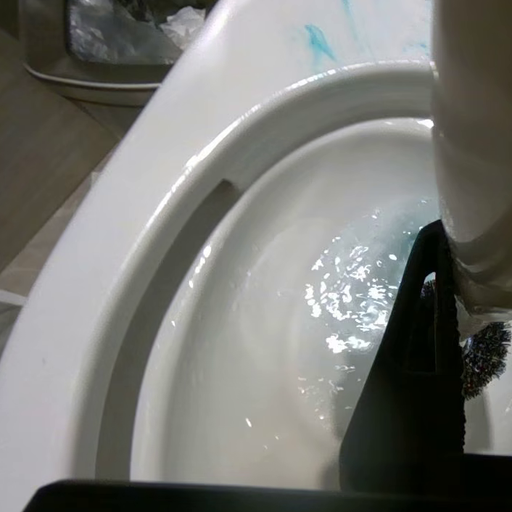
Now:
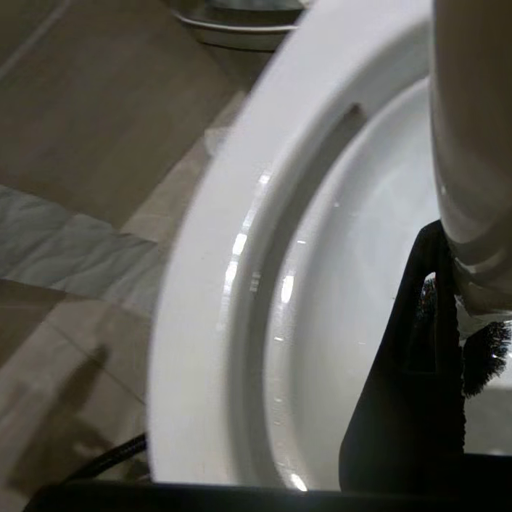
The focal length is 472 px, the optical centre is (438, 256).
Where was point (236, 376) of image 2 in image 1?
hidden
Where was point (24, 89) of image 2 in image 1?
out of view
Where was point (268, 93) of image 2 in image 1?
[115, 179]
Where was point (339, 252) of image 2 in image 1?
[219, 328]
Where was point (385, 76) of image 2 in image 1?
[252, 152]
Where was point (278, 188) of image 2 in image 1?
[130, 282]
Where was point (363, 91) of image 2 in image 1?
[228, 169]
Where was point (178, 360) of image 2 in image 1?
[6, 487]
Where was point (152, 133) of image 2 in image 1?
[23, 182]
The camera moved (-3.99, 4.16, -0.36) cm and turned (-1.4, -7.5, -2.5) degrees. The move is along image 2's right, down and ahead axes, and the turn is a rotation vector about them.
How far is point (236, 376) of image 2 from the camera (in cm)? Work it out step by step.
In image 1: hidden, so can't triangulate
Depth by eye ≈ 27.3 cm
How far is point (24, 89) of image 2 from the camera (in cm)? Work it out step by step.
In image 1: out of view, so can't triangulate
Depth by eye ≈ 48.5 cm
